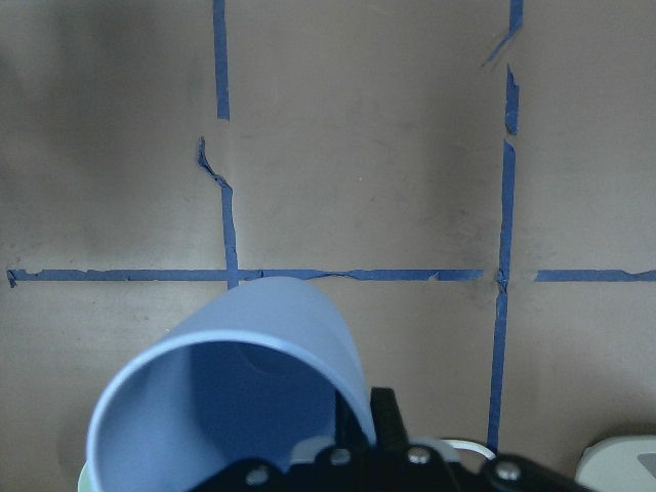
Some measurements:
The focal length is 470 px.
The range from the camera to the spot at <17, 214> is 0.419 meters.
The range from the camera to the spot at <388, 315> is 0.422 meters.
The range from the camera to the spot at <288, 200> is 0.407 meters.
The range from the camera to the spot at <595, 297> is 0.412 meters.
The range from the camera to the spot at <600, 151> is 0.390 meters.
The range from the camera to the spot at <586, 175> is 0.394 meters.
The camera sees the spot at <305, 76> at a depth of 0.388 meters.
